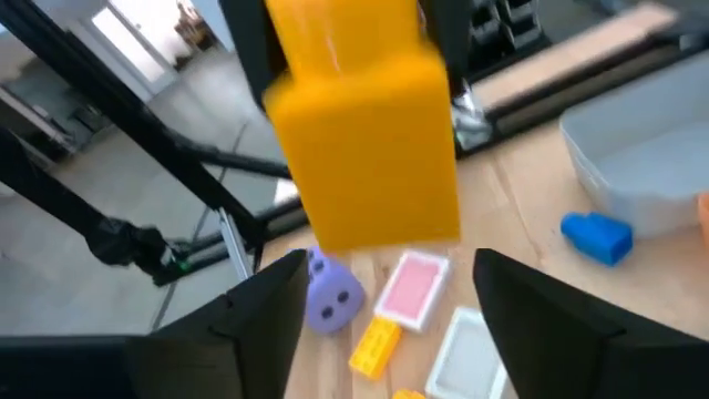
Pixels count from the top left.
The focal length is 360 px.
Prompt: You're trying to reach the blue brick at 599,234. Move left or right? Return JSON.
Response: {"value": "right"}

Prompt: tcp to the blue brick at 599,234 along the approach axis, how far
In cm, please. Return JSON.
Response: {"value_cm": 21.3}

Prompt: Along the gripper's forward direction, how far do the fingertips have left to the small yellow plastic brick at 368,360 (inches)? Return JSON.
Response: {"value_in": 8.1}

